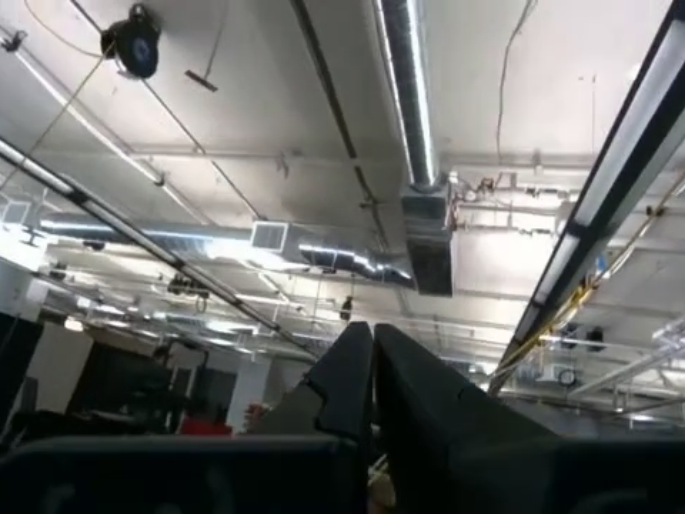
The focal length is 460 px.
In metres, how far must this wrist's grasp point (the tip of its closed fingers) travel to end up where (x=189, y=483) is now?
0.077

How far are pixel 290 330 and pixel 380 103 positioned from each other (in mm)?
2766

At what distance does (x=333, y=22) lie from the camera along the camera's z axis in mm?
1898

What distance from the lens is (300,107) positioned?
240.4 centimetres

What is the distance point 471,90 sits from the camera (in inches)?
81.29

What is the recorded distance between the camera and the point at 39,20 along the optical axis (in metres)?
2.177

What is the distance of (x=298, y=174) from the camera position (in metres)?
2.962

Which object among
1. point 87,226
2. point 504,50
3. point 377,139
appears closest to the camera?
point 504,50

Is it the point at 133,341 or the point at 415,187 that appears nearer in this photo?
the point at 415,187

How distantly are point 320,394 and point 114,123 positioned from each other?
3.250 metres

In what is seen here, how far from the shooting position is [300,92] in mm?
2297

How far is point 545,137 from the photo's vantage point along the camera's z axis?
223.9cm

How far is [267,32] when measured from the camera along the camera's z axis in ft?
6.616

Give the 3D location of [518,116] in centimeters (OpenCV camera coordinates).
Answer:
(81.2, -64.9, 215.4)

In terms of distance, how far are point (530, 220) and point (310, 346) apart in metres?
2.418

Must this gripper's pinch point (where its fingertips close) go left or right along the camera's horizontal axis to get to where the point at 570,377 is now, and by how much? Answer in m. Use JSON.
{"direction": "right", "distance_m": 1.995}

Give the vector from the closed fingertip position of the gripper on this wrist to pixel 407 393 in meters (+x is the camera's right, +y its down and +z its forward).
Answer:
(0.003, 0.001, -0.036)

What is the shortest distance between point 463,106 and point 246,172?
1501 millimetres

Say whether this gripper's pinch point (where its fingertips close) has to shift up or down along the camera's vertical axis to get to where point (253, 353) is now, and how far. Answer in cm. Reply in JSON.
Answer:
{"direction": "down", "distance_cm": 90.9}

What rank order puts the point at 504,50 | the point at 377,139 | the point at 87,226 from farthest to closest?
the point at 87,226
the point at 377,139
the point at 504,50

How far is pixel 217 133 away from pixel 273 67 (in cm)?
70.5

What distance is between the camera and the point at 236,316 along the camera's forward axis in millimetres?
4528

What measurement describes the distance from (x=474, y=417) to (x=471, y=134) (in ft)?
7.955

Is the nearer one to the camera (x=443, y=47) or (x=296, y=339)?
(x=443, y=47)

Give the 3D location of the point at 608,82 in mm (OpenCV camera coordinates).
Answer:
(1069, -703, 1877)

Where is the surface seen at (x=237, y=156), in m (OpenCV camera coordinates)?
(-0.664, -0.634, 2.902)

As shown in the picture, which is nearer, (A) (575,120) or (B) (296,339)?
(A) (575,120)
